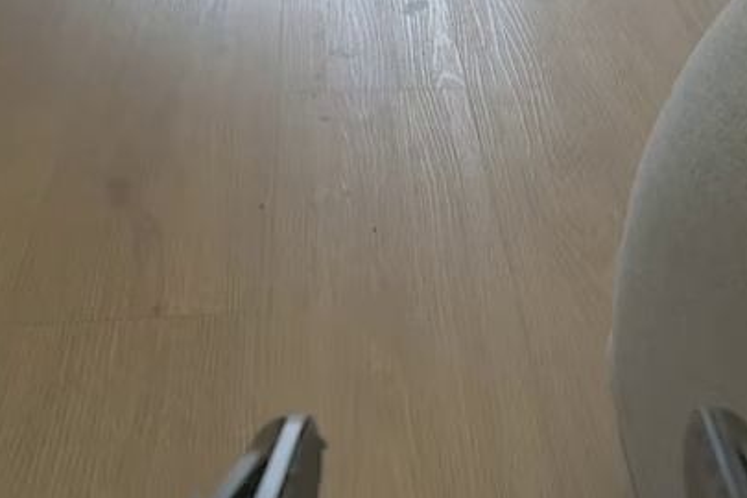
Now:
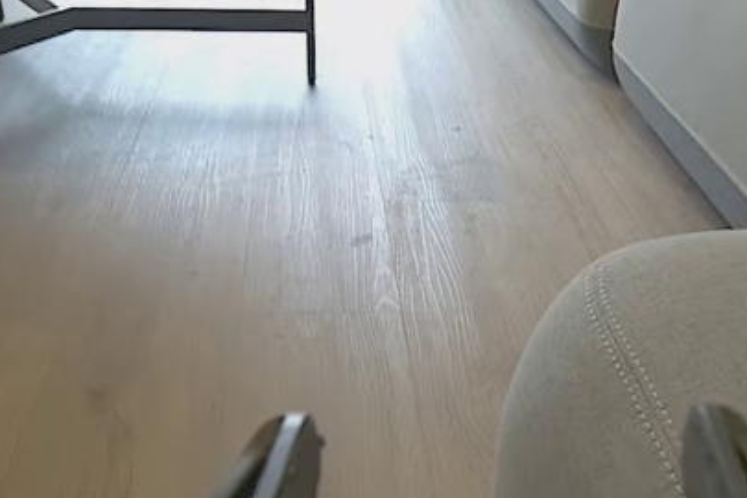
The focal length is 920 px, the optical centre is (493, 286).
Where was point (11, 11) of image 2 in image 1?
out of view
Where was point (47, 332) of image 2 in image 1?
[55, 115]
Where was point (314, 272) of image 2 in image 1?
[360, 42]
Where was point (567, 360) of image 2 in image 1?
out of view
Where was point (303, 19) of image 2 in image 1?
out of view
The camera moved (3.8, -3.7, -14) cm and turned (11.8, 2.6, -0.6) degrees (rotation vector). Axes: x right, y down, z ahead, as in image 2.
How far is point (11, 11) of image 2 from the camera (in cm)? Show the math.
Match in image 1: out of view, so can't triangulate
Depth by eye ≈ 182.1 cm
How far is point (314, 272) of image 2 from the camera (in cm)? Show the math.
Match in image 1: (360, 42)
Lens distortion: small
Corrected for the turn = (360, 42) rotated by (-11.8, -2.6, 0.6) degrees = (323, 234)
Shift in y = 234 - 272 = -38 px
Pixels from centre = 234 - 286 = -52 px
Depth = (focal length * move down - pixels from centre * move ahead) / shift = (920 * (-3.7) - (-52) * (-14)) / (-38) = (-3404 - 728) / (-38) = -4132 / (-38) = 108.7 cm
